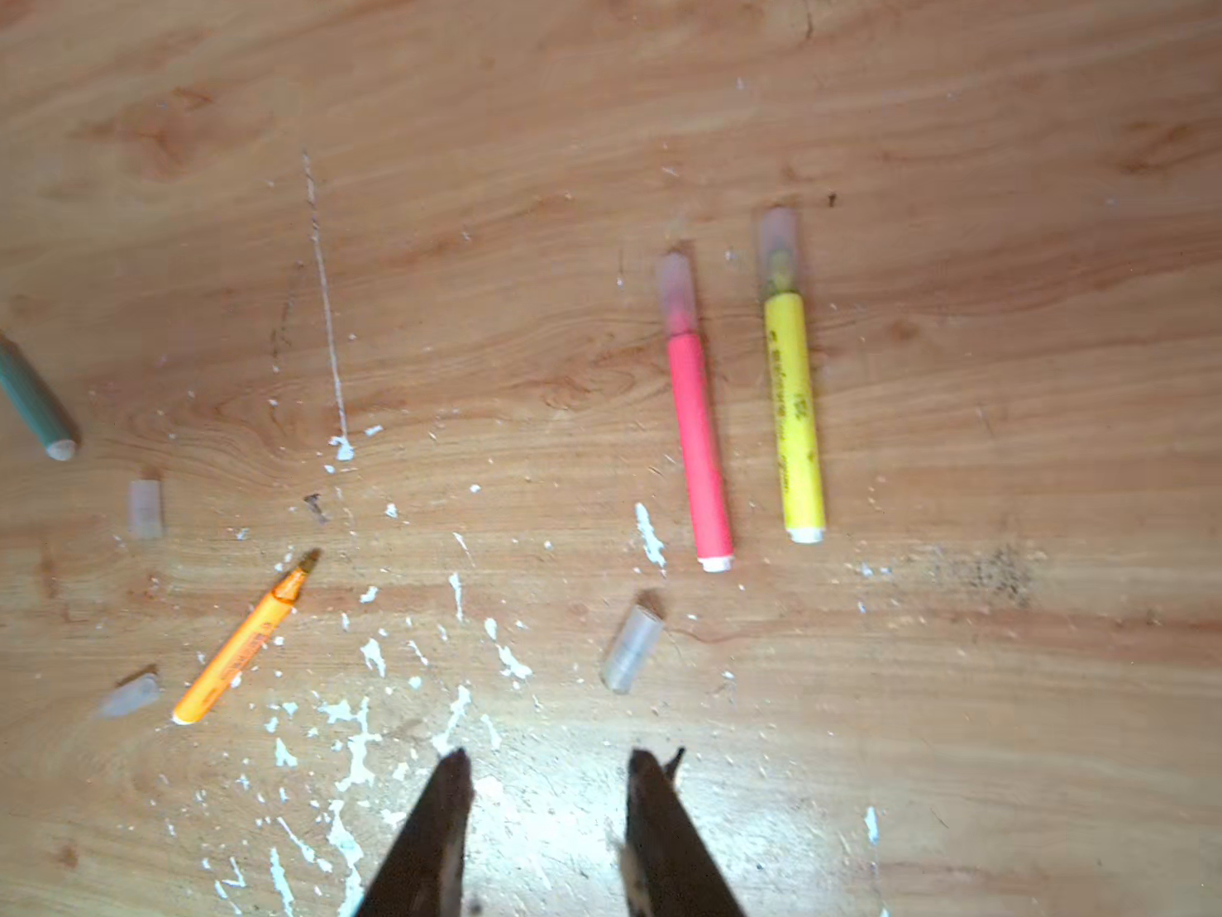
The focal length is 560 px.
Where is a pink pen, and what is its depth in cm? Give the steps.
Position in the image: (689, 374)
Opposite edges: (669, 253), (717, 571)
Apparent size = √((717 - 669)² + (571 - 253)²) = 322 px
Actual size ≈ 13.7 cm
Depth = focal length · actual size / apparent size = 560 · 13.7 / 322 = 23.8 cm
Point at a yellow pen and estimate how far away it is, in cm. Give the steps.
Position in the image: (776, 230)
Opposite edges: (774, 209), (807, 544)
Apparent size = √((807 - 774)² + (544 - 209)²) = 337 px
Actual size ≈ 13.7 cm
Depth = focal length · actual size / apparent size = 560 · 13.7 / 337 = 22.8 cm
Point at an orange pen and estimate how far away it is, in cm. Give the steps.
Position in the image: (247, 640)
Opposite edges: (179, 723), (318, 553)
Apparent size = √((318 - 179)² + (723 - 553)²) = 220 px
Actual size ≈ 12.5 cm
Depth = focal length · actual size / apparent size = 560 · 12.5 / 220 = 31.8 cm
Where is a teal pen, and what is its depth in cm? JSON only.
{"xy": [21, 385], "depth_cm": 38.1}
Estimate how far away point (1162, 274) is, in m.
0.210
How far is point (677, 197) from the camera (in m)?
0.266
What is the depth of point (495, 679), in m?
0.278
